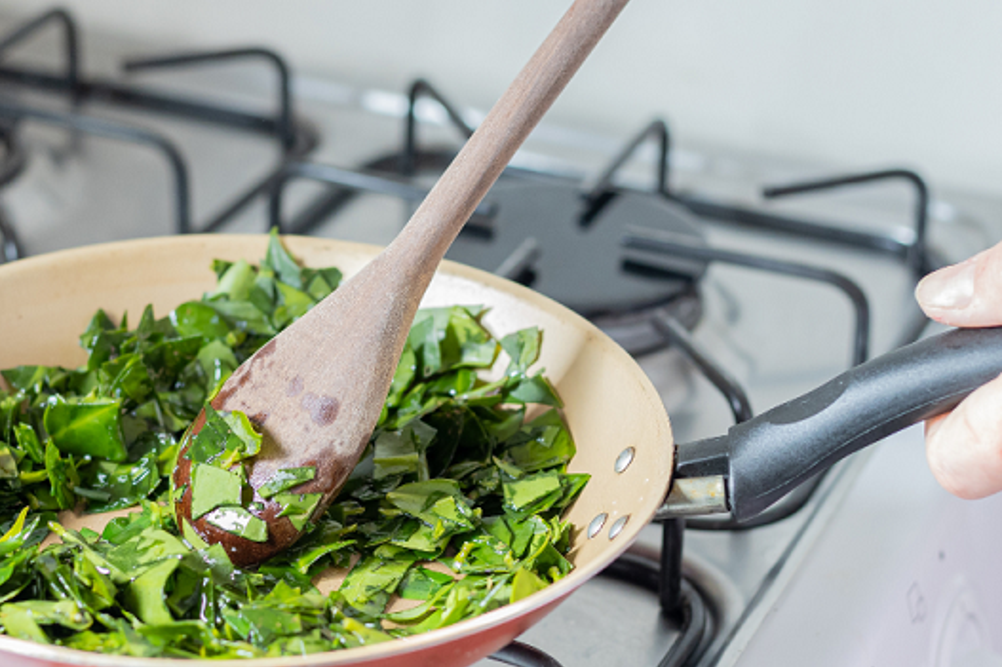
Operator: For the log: distance between the leafy greens in pan at (118,451) and the wooden spoon handle at (529,99)?
A) 3 in
B) 2 in
C) 6 in
Robot: C) 6 in
Operator: please estimate depth for the wooden spoon at (385,297)
A) 24 in
B) 48 in
Robot: A) 24 in
Operator: What's the depth to the pan rim?
A) 20 in
B) 30 in
Robot: A) 20 in
Operator: Distance of the wooden spoon handle at (529,99) from the lens?
A) 4 in
B) 13 in
C) 23 in
D) 7 in
Robot: C) 23 in
